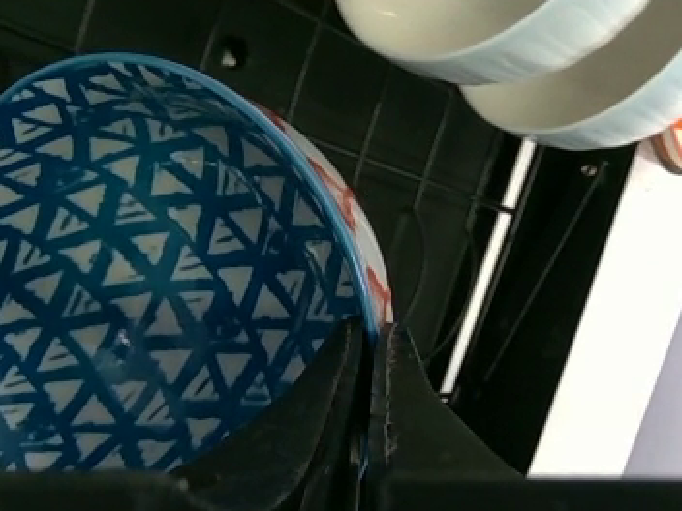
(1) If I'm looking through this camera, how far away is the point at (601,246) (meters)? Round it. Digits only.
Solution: 0.32
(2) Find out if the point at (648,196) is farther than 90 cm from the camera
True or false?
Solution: False
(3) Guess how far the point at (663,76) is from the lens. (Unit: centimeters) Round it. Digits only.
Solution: 23
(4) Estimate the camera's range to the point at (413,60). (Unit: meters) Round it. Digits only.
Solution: 0.22
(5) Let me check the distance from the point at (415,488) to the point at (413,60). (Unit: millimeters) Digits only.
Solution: 195
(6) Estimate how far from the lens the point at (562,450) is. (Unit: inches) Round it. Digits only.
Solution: 22
